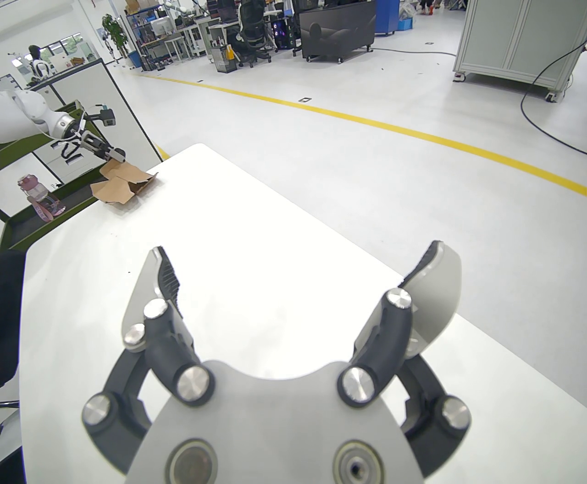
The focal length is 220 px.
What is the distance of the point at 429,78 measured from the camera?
2.27 metres

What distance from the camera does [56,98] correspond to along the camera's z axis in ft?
3.60

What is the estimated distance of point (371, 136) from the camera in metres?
1.71

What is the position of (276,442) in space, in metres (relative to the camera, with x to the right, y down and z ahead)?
(-0.003, 0.048, 0.046)

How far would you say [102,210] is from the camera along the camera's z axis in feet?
1.86

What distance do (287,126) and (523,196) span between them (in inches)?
70.51

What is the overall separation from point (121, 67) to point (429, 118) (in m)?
6.66

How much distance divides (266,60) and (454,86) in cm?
305.9

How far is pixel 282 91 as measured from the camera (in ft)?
8.56

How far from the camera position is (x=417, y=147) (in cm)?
152.8

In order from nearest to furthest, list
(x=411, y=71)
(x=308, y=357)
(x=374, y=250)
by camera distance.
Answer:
(x=308, y=357)
(x=374, y=250)
(x=411, y=71)

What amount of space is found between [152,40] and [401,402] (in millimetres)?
6020

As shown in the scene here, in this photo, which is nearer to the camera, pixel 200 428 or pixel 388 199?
pixel 200 428

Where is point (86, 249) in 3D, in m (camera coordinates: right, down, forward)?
(-0.470, 0.048, 0.483)

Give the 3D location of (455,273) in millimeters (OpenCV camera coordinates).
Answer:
(62, 17, 77)

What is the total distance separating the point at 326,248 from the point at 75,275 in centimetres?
53.0

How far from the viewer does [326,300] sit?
1.040 feet

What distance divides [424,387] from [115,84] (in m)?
1.93

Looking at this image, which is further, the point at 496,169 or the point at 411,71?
the point at 411,71

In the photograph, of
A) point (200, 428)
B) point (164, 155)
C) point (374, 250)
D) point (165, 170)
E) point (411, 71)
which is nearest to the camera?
point (200, 428)

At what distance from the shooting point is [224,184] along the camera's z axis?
1.772 feet

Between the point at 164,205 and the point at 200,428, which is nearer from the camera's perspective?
the point at 200,428

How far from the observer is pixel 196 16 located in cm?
374.8
